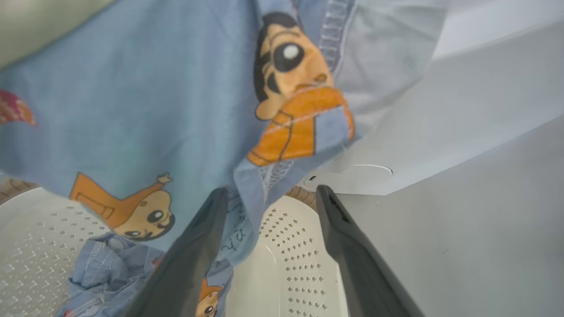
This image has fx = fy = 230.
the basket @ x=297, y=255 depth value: 26 centimetres
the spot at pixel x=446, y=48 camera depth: 12 centimetres
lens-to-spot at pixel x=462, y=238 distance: 41 centimetres
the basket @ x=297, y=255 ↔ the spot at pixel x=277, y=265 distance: 6 centimetres
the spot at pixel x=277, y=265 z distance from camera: 30 centimetres
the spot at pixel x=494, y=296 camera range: 38 centimetres
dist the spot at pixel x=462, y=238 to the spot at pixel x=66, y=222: 57 centimetres
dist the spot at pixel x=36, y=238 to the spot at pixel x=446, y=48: 32 centimetres
